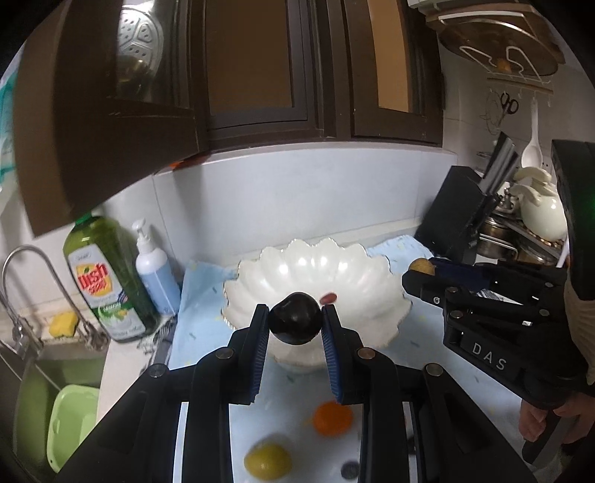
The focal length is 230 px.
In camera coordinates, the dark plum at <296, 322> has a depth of 11.0 centimeters.
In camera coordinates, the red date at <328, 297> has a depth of 38.1 centimeters.
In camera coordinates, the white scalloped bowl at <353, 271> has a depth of 42.0 centimeters.
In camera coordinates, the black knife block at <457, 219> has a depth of 40.7 centimeters.
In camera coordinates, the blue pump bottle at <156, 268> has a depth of 32.3 centimeters.
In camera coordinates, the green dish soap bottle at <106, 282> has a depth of 25.5 centimeters.
